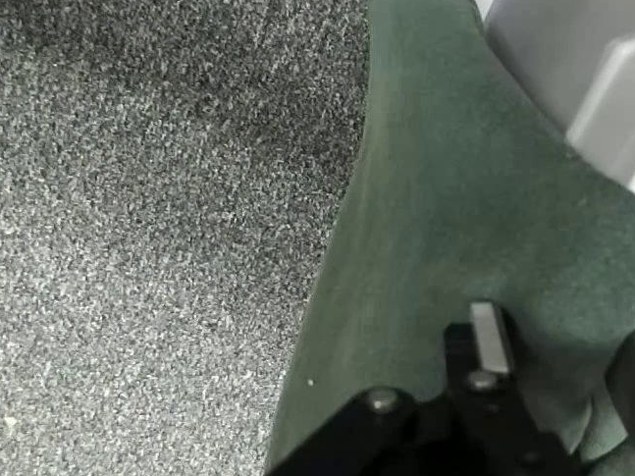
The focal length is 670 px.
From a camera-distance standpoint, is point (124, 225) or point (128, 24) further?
point (124, 225)

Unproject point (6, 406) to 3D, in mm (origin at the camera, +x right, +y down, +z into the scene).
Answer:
(-483, 269, 1145)

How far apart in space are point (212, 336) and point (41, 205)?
291mm

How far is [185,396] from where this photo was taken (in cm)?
109.7

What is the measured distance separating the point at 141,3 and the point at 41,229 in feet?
1.143

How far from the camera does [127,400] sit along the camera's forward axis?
3.655 ft

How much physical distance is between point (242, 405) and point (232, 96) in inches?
19.31

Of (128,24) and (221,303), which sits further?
(221,303)

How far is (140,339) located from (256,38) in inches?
19.06

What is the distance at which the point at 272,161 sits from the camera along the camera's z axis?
918mm

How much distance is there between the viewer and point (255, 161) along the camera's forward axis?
3.022 feet

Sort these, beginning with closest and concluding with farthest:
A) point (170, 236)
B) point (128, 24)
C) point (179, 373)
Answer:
point (128, 24), point (170, 236), point (179, 373)

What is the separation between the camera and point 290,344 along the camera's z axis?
3.395 feet

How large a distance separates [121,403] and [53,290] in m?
0.212

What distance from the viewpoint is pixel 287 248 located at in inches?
38.15

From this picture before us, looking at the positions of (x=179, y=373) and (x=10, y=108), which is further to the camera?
(x=179, y=373)

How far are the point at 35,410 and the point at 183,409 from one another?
232 mm

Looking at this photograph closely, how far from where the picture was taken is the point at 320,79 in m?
0.865

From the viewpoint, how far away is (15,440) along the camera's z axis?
1.173 meters

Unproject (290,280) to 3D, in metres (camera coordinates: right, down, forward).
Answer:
(-0.037, 0.061, 0.988)

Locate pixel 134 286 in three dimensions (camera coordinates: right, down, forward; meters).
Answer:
(-0.258, 0.071, 1.023)

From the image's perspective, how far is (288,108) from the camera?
88.6 centimetres

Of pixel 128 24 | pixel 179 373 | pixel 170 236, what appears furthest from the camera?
pixel 179 373
